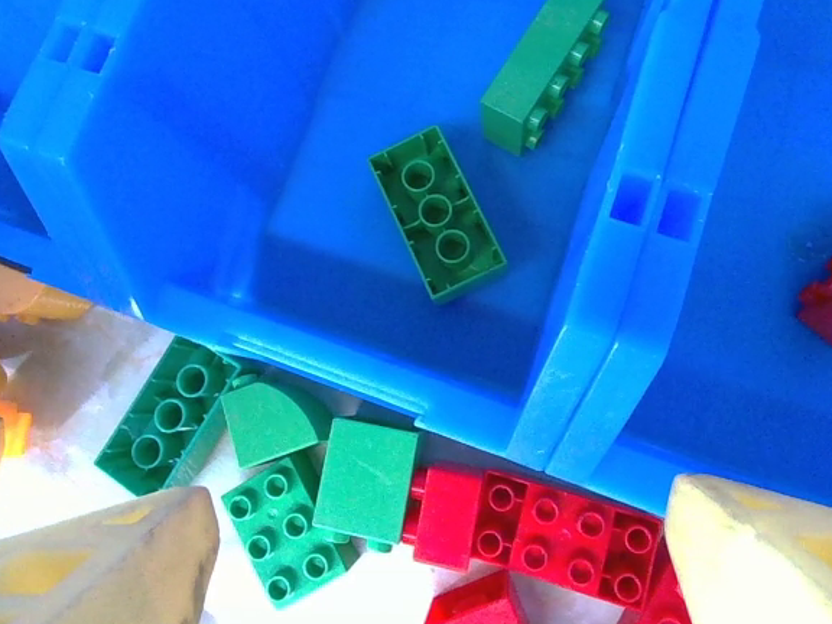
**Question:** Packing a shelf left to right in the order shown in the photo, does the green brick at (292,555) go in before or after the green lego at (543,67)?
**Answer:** before

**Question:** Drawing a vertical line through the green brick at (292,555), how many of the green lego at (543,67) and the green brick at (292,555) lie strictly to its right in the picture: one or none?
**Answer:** one

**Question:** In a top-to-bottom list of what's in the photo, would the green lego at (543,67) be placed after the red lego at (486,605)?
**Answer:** no

